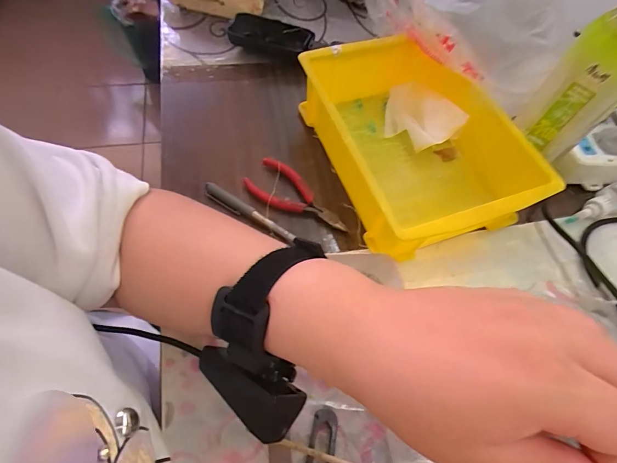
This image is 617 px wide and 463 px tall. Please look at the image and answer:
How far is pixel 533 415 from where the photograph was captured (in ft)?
0.422

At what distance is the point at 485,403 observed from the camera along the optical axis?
13.5 centimetres

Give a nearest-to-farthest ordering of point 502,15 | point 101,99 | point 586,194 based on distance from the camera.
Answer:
point 502,15, point 586,194, point 101,99

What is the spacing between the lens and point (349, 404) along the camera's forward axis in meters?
0.293

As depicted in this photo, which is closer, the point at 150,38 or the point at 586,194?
the point at 586,194

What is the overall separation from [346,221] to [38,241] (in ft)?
0.883

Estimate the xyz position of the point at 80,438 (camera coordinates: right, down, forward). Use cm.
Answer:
(-9.5, 8.6, 15.1)

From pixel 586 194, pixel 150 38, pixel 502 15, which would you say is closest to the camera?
pixel 502 15

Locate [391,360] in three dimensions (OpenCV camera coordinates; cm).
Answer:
(3.6, 5.5, 15.5)

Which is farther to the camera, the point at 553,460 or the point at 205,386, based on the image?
the point at 205,386

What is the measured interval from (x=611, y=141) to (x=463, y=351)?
398mm

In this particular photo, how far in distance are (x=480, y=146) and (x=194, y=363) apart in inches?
14.26

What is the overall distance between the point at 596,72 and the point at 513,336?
0.871ft

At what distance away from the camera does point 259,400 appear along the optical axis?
0.205 metres

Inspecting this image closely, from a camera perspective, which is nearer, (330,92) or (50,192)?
(50,192)

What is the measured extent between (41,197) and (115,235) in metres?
0.047

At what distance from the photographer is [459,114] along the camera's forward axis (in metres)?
0.396

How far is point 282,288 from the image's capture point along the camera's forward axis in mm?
187

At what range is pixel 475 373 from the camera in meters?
0.140

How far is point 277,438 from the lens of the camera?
0.680 ft

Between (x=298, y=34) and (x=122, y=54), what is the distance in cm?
111.0

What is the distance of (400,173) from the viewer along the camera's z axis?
417 millimetres

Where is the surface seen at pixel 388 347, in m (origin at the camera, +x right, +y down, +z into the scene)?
(0.035, 0.051, 0.159)
